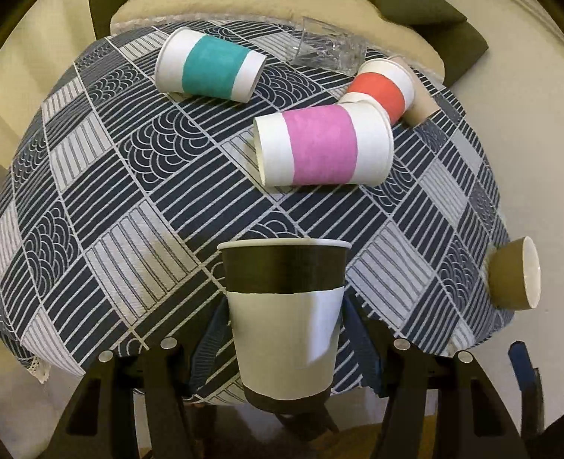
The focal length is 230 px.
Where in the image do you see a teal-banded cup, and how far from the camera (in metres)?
[211, 66], 0.154 metres

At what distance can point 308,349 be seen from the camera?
95 mm

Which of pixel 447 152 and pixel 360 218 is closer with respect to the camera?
pixel 360 218

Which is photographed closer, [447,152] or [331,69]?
[331,69]

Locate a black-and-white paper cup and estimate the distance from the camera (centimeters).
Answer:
(283, 312), 9.4 centimeters

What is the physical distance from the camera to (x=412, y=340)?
0.553 ft

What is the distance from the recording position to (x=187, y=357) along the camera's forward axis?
6.6 cm

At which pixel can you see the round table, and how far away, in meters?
(100, 200), 0.152 meters

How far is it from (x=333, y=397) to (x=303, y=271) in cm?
13.0

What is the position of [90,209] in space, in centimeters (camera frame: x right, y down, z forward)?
(-16.6, -2.0, 14.8)

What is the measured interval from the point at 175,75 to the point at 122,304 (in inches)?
7.68

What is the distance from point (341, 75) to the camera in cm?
25.9

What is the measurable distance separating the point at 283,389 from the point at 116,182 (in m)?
0.199

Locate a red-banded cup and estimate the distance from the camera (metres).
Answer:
[381,90], 0.177 metres

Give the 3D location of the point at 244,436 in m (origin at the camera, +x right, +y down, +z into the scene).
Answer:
(-0.031, 0.162, 0.125)

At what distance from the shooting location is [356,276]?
179 millimetres

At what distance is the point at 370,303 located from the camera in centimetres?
17.5

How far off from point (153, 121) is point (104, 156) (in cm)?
5.9

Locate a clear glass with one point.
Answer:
(328,49)

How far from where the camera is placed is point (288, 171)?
15.0 cm

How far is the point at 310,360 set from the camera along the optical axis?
0.096 m

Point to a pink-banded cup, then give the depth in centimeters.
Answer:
(323, 149), 14.3 centimeters

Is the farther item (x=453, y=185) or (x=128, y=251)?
(x=453, y=185)
